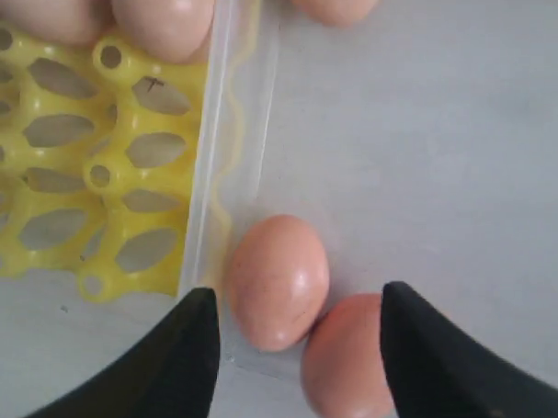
does the gripper's pointing line pass within 1 centimetre of the brown egg near (277,283)
Format: JSON

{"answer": false}

Project the fingertip-to-brown egg near (277,283) vector onto the approach axis: how long is it? Give it in cm. A rough figure will do. Format: JSON

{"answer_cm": 5}

